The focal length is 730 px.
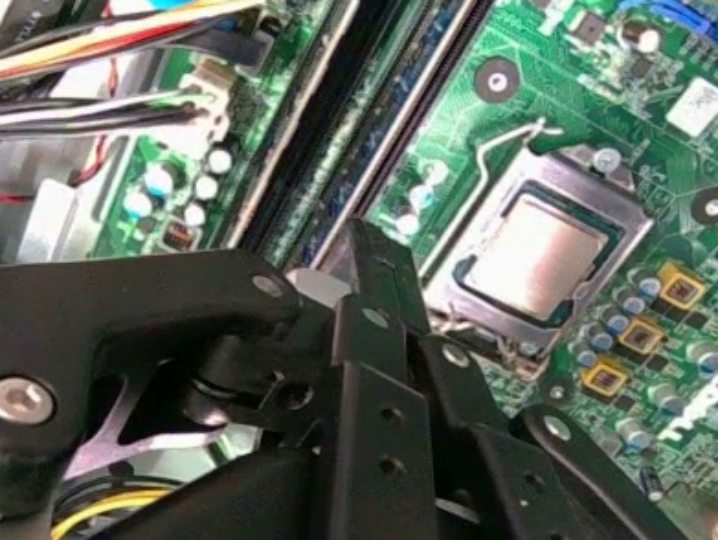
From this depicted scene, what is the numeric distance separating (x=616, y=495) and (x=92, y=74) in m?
0.172

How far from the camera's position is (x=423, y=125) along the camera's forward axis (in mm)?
203

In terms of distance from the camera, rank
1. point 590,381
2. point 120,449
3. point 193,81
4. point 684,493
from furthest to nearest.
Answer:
point 684,493 → point 590,381 → point 193,81 → point 120,449

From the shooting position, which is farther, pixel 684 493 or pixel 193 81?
pixel 684 493

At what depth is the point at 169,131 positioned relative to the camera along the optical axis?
6.69 inches

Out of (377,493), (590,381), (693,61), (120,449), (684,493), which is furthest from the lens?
(684,493)

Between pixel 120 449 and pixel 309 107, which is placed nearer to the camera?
pixel 120 449

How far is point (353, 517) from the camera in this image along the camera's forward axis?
7.3cm

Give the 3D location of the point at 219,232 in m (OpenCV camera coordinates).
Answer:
(-0.039, -0.010, 0.203)

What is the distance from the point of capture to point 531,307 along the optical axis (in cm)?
22.5

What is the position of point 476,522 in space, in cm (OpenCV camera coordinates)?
(1.5, 3.3, 9.4)

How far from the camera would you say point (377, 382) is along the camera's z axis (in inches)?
3.92

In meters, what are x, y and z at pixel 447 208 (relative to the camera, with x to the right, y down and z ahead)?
(0.025, -0.018, 0.215)

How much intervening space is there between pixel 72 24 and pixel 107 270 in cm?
7.0

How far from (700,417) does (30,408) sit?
0.238m

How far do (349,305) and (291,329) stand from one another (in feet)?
0.036

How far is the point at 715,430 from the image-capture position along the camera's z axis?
0.255 m

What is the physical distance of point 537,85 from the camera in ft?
0.656

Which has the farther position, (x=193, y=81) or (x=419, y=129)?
(x=419, y=129)

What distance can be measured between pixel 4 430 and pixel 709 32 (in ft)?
0.595

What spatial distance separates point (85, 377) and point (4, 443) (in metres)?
0.014

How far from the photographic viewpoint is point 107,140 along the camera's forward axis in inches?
8.37

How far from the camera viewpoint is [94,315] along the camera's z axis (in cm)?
9.0
